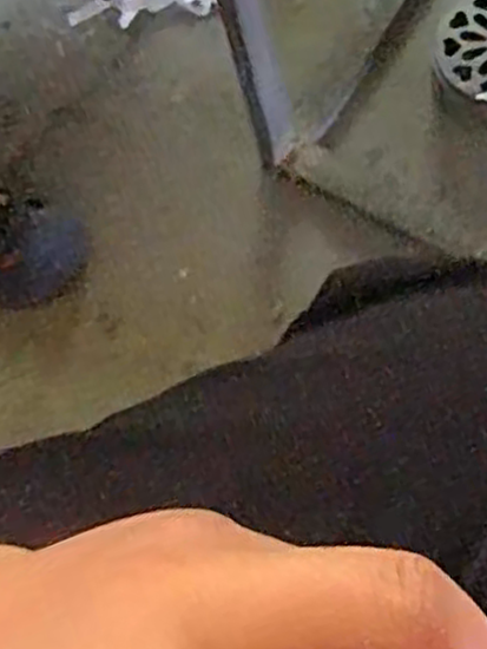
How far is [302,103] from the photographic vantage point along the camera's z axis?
887mm

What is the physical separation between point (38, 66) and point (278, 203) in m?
0.326

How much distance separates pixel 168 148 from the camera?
0.909 m

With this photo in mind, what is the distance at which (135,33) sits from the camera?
0.947 meters

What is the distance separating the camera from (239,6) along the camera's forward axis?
686 millimetres

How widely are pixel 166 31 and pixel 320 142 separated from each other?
0.702 feet

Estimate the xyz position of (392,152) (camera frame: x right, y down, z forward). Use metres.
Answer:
(0.149, -0.172, 0.852)

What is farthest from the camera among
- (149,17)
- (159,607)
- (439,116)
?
(149,17)

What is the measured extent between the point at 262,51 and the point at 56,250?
0.922ft

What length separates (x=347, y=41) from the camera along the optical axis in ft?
2.966

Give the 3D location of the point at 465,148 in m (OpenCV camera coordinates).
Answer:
(0.218, -0.173, 0.828)

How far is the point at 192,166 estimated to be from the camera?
0.901 meters

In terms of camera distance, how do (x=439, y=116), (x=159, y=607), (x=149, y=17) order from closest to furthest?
1. (x=159, y=607)
2. (x=439, y=116)
3. (x=149, y=17)

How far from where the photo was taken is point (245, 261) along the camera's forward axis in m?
0.865

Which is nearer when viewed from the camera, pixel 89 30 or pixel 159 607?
pixel 159 607

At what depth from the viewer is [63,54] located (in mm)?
976

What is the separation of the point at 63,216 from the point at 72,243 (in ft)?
0.089

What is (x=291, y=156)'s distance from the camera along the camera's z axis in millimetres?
865

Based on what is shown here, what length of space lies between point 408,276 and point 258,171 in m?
0.514

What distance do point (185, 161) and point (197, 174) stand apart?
2.0 cm

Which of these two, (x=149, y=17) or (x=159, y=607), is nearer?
(x=159, y=607)

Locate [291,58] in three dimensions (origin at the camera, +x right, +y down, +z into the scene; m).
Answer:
(0.053, -0.282, 0.913)
